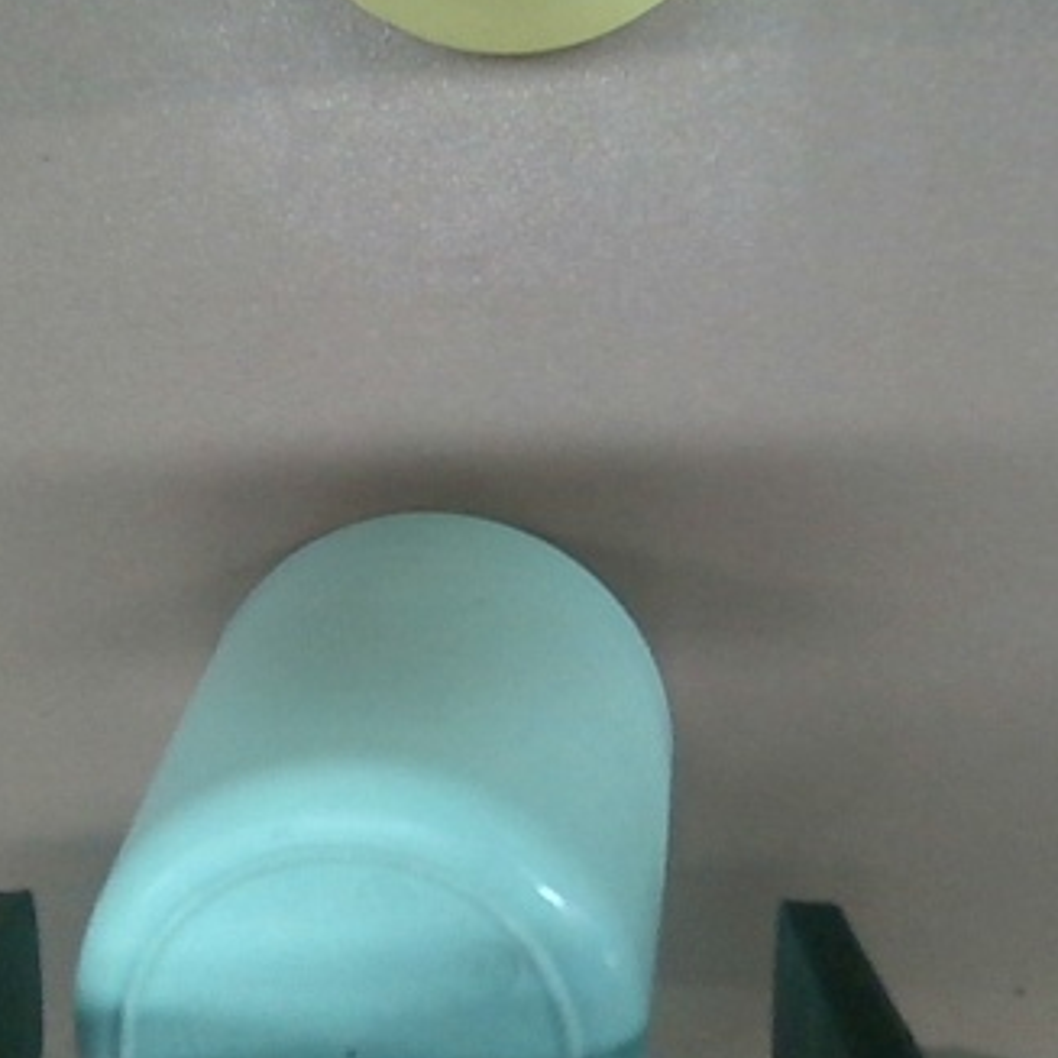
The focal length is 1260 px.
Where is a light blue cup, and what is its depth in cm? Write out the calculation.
Location: (370, 959)
Endpoints: (116, 858), (657, 913)
Size in the image = √((657 - 116)² + (913 - 858)²) = 544 px
Physical size ≈ 5.5 cm
Depth = focal length × physical size / size in the image = 1260 × 5.5 / 544 = 12.7 cm
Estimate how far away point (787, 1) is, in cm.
18.3
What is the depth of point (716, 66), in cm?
18.4
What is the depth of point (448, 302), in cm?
19.1
